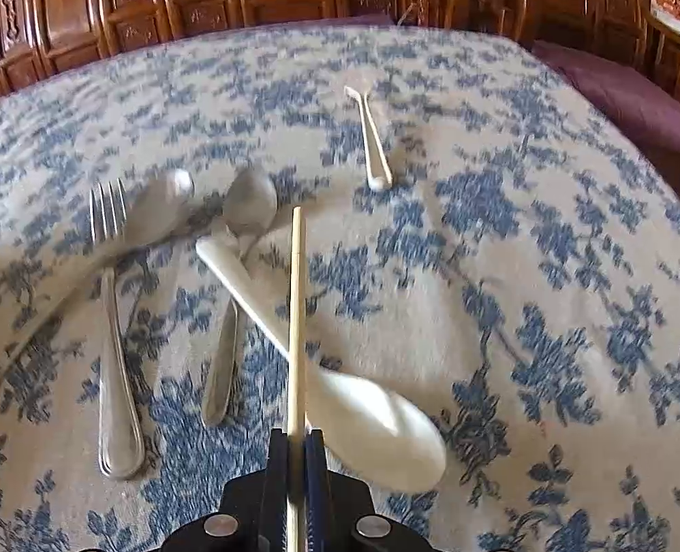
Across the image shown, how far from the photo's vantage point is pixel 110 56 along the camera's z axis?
1072 millimetres

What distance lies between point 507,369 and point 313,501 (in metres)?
0.10

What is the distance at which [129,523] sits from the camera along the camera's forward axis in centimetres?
11.3

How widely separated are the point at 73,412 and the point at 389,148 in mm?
241

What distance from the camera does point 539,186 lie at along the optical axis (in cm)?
24.8

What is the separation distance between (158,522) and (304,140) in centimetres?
24.8

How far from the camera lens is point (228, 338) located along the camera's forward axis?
16.8cm

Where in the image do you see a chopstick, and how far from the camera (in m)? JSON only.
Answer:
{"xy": [294, 317], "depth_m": 0.149}

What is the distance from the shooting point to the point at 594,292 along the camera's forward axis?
185 mm

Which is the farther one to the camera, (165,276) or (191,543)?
(165,276)

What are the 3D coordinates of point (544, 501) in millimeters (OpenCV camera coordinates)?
(74, 74, 118)

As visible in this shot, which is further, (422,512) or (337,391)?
(337,391)

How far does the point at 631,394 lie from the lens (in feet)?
0.48

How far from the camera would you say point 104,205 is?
0.24m

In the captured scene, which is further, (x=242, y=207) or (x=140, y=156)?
(x=140, y=156)

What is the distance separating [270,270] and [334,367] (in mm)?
61

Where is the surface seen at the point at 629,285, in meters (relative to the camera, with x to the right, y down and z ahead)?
(0.158, -0.002, 0.189)

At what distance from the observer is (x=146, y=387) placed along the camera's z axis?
0.15 meters
